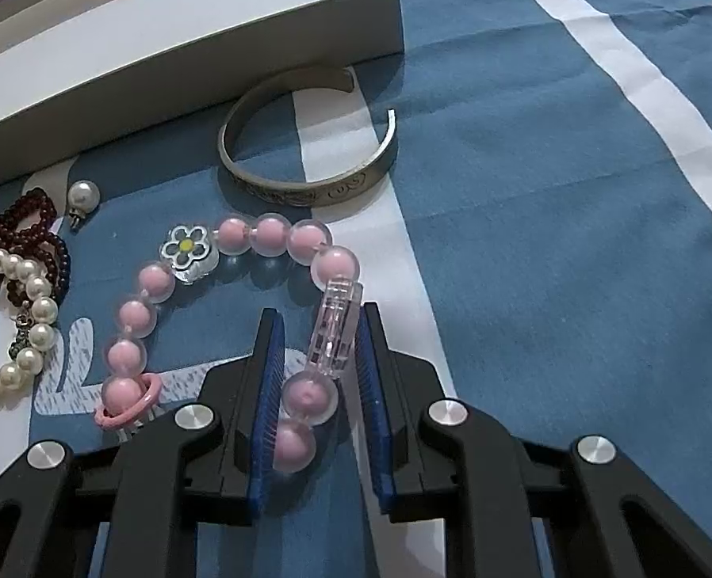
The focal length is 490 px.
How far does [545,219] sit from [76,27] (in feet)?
1.074

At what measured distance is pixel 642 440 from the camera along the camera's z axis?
0.350ft

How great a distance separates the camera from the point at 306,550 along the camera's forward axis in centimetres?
10.8

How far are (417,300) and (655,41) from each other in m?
0.175

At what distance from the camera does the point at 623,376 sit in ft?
0.380

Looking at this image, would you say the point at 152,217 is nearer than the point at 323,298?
No

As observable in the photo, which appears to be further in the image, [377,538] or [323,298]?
[323,298]

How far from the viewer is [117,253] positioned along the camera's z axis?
160 mm

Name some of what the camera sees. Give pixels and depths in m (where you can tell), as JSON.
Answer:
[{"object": "pink bead bracelet", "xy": [235, 312]}, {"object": "shallow grey box", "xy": [132, 82], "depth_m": 0.170}, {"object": "flower charm", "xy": [189, 250], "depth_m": 0.146}, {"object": "clear clasp", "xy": [335, 332]}, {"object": "silver cuff", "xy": [314, 154], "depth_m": 0.169}]

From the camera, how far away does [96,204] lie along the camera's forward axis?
6.70 inches

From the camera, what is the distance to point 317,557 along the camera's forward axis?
10.7 cm

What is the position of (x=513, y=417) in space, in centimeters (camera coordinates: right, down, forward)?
(3.9, 3.3, 11.7)

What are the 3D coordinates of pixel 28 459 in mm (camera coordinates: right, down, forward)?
(-51, 30, 62)

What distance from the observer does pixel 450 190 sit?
0.502 feet

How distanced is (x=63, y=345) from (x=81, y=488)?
3.76 inches

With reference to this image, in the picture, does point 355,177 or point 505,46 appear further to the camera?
point 505,46

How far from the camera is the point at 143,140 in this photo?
0.188 m

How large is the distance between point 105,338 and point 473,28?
0.647 ft
